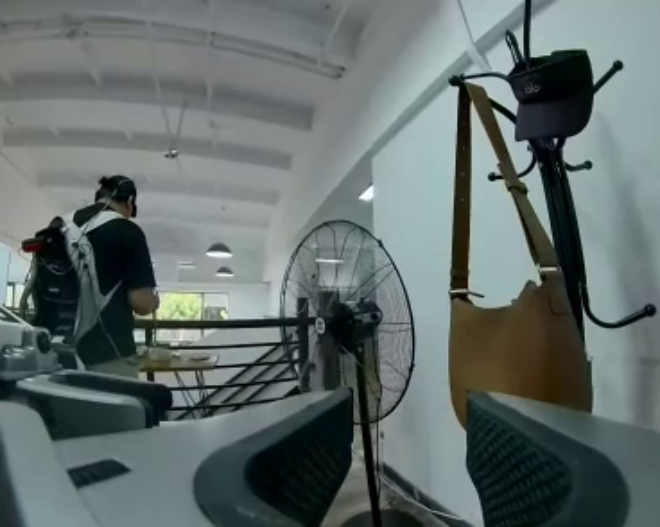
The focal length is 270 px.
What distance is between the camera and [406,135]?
57.22 inches

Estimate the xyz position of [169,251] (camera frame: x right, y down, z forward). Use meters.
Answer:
(-3.224, -0.214, 5.324)

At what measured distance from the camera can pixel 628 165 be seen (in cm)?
39.3

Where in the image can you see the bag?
(522, 350)

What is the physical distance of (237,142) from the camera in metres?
3.856

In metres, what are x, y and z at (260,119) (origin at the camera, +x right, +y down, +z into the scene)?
(-0.933, -1.790, 3.247)

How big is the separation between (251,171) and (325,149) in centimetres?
194.9

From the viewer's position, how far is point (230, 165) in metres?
4.155

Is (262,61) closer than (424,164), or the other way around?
(424,164)

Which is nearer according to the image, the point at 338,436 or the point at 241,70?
the point at 338,436

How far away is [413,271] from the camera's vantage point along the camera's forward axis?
51.60 inches

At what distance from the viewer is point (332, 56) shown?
7.355 ft

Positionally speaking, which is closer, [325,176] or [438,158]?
[438,158]

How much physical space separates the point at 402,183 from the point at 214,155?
3.367m

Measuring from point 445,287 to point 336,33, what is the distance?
2501 millimetres

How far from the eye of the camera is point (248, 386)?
270.5cm

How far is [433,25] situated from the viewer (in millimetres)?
1143

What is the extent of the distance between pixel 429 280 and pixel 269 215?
15.185 feet
